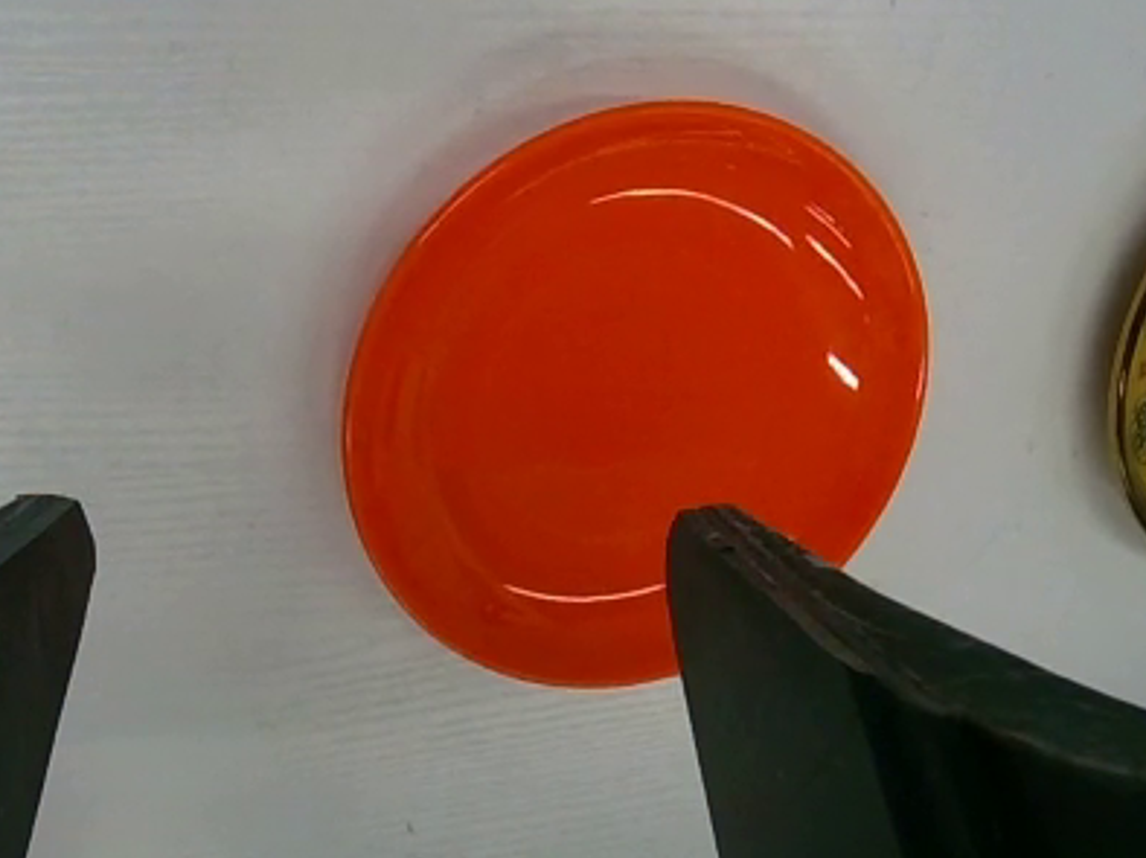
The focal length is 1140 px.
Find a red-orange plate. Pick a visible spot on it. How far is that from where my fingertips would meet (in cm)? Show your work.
Where the fingertips would meet: at (374, 523), depth ≈ 14.9 cm
Red-orange plate: at (655, 315), depth ≈ 27.4 cm
Ahead = object depth - fingertip depth = 27.4 - 14.9 = 12.5 cm
Right of the fingertips ≈ 6.3 cm
Down from the fingertips ≈ -3.6 cm
Distance = √(ahead² + right² + down²) = √(12.5² + 6.3² + (-3.6)²) = 14.5 cm
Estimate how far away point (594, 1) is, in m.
0.252
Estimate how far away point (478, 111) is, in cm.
25.5
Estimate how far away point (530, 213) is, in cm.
25.4
